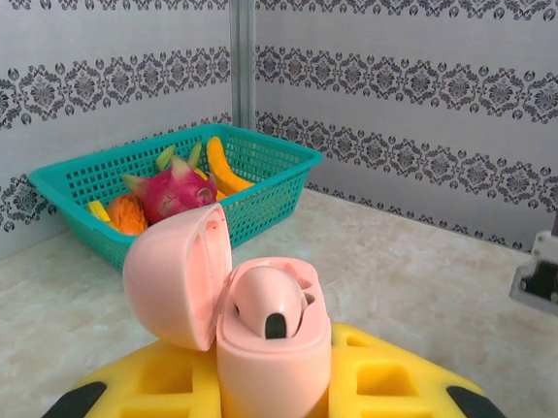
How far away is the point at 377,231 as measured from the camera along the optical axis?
59.7 cm

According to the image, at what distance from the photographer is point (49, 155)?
1.710 feet

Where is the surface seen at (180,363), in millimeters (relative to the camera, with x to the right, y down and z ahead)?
(-18, 28, 69)

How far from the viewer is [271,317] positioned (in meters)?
0.061

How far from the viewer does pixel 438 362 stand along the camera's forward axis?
0.382 m

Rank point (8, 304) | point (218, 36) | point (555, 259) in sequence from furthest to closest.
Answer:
1. point (218, 36)
2. point (8, 304)
3. point (555, 259)

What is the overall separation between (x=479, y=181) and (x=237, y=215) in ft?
1.349

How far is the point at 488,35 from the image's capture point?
54.7 cm

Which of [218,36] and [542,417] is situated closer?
[542,417]

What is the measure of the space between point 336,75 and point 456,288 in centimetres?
42.3

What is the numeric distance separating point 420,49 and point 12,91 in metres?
0.583

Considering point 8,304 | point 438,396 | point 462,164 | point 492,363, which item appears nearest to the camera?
point 438,396

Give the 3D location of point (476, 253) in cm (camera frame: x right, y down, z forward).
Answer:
(28.5, 6.4, 55.2)

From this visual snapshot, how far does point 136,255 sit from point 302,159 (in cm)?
56.0

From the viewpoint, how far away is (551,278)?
23.4 centimetres

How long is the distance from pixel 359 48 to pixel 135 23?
14.48 inches

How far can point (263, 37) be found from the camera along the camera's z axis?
747 mm

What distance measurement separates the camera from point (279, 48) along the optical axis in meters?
0.738

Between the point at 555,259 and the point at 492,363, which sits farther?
the point at 492,363

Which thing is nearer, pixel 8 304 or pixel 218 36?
pixel 8 304

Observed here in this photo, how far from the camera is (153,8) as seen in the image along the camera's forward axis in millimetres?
592

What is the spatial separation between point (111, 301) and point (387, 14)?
58.5cm

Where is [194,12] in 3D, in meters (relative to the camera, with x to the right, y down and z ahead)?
(-0.148, -0.346, 0.661)
